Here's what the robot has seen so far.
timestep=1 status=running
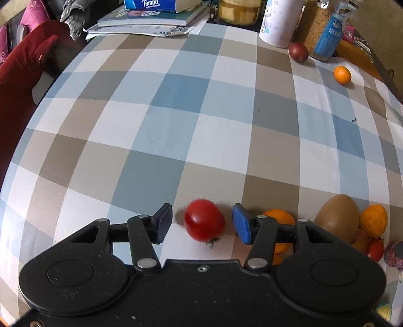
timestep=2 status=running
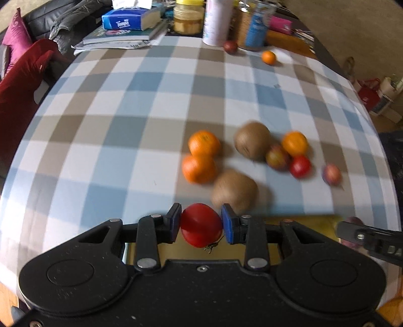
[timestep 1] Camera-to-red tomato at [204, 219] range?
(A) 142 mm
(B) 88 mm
(A) 142 mm

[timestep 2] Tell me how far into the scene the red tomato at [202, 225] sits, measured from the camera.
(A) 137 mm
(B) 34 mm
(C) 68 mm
(A) 137 mm

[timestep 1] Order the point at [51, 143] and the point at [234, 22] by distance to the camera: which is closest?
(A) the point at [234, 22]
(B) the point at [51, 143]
(B) the point at [51, 143]

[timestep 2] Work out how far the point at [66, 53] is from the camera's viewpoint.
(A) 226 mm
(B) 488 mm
(B) 488 mm

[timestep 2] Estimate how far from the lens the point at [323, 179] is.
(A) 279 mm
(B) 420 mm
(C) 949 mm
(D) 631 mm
(A) 279 mm

